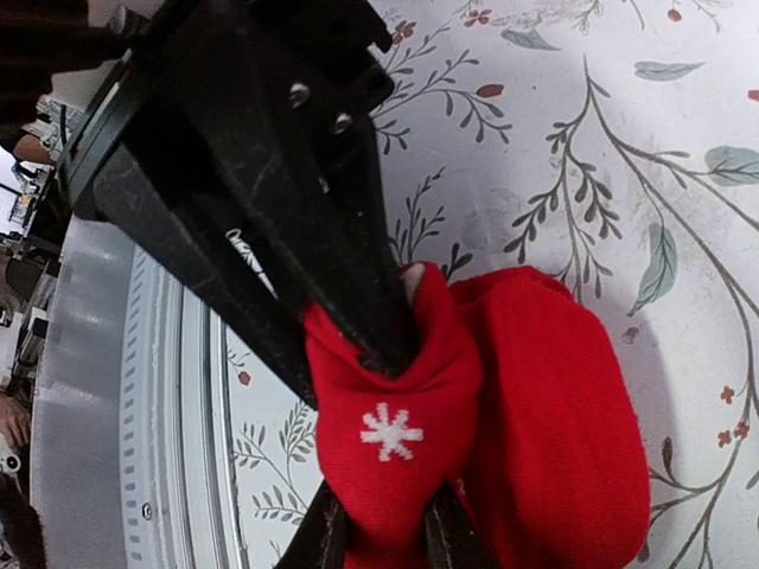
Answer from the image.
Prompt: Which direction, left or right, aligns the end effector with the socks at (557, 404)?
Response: right

